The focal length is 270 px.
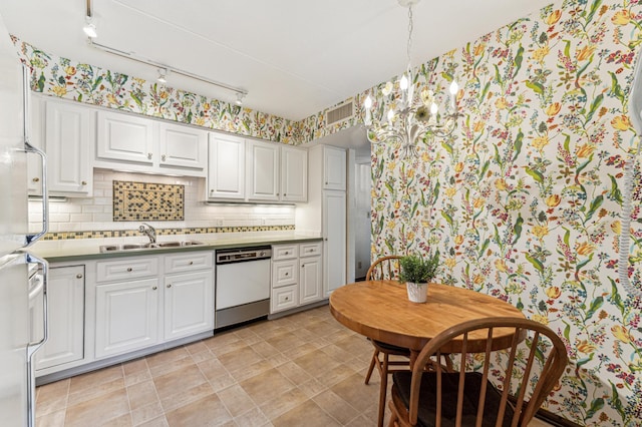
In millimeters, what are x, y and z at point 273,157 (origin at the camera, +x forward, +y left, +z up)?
(3666, 640, 748)

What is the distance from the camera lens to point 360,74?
2.71 meters

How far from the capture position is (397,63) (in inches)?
98.8

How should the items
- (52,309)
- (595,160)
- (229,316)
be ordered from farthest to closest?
(229,316), (52,309), (595,160)

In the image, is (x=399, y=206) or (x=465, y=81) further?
(x=399, y=206)

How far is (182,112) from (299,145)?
62.2 inches

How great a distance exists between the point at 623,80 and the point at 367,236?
3977 mm

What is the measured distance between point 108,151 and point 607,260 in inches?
150

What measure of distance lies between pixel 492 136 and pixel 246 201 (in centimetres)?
270

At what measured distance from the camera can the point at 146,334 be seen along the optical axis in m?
2.44

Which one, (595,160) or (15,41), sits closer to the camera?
(595,160)

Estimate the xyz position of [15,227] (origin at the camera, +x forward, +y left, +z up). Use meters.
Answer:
(0.83, 0.93, -0.04)

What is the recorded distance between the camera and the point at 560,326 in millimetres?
1712

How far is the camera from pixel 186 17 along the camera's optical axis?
1.95 m

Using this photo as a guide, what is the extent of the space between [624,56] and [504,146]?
2.32 ft

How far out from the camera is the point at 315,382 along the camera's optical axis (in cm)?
212

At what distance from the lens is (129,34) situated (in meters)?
2.12

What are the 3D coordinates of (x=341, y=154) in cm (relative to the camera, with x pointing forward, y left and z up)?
(407, -31, 87)

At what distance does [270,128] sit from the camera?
3855 mm

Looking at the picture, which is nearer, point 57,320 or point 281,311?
point 57,320

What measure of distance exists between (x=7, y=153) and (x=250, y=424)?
1799mm

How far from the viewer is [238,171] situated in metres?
3.35

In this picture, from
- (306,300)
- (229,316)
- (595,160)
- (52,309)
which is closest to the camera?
(595,160)
